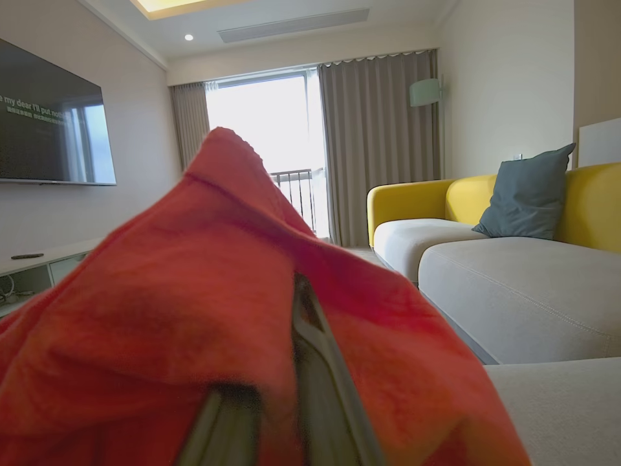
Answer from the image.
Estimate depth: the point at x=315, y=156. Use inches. I'd estimate 149.6 in.
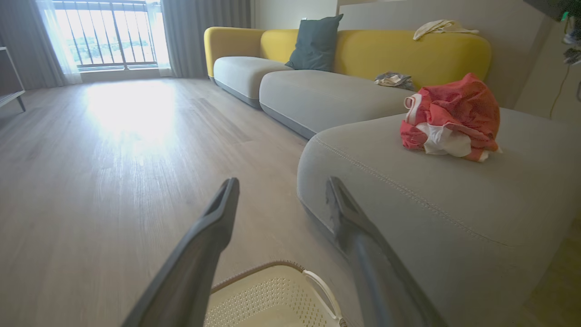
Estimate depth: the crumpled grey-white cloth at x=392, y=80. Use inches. I'd estimate 47.5 in.
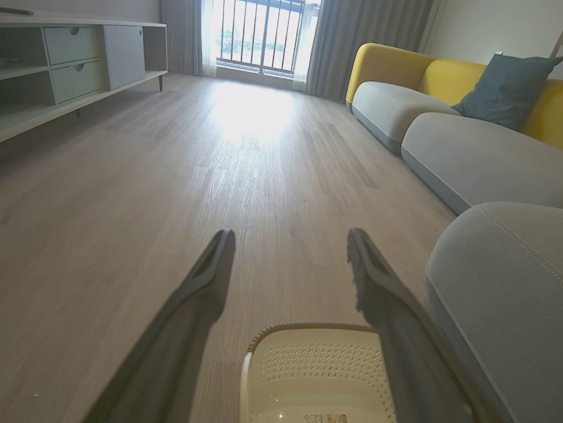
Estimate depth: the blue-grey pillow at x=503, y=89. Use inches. I'd estimate 59.2 in.
